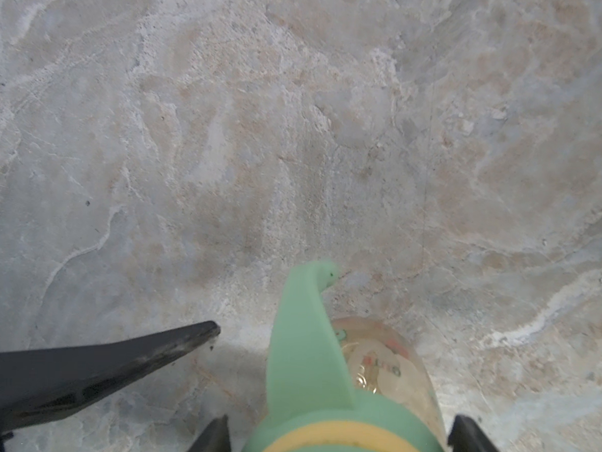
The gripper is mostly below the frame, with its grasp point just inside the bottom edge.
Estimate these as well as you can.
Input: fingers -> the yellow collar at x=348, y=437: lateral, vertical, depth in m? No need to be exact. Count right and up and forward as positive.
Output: (+0.00, +0.02, -0.02)
